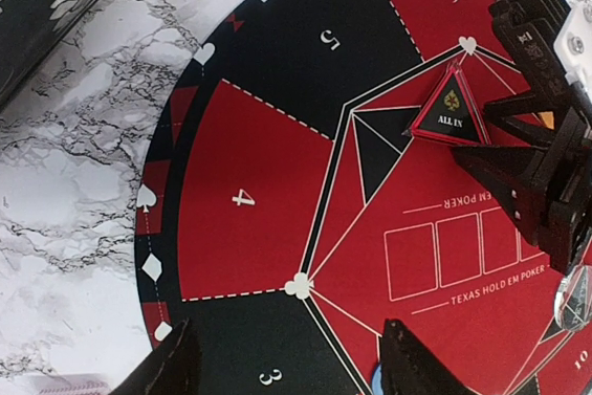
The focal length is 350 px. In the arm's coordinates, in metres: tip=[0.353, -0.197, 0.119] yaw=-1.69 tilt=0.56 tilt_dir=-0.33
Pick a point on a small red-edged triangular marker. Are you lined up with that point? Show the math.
Small red-edged triangular marker: at (451, 119)
Going straight down, the gripper lands at: (267, 269)
Error right in the image ≈ 0.123 m
Error up in the image ≈ 0.089 m
Image right, in the arm's axes = (cos(yaw), sin(yaw)) = (cos(-1.69), sin(-1.69)) = (-0.119, -0.993)
Image up, in the arm's axes = (-sin(yaw), cos(yaw)) = (0.993, -0.119)
Move = error right × image right + error up × image up = 0.123 × (-0.119, -0.993) + 0.089 × (0.993, -0.119) = (0.074, -0.133) m
Goal = tip + move = (0.353, -0.197) + (0.074, -0.133) = (0.427, -0.330) m
Length of the move = √(0.074² + (-0.133)²) = 0.152 m
Lined up (within 0.02 m)? 0.152 ≥ 0.02, so no
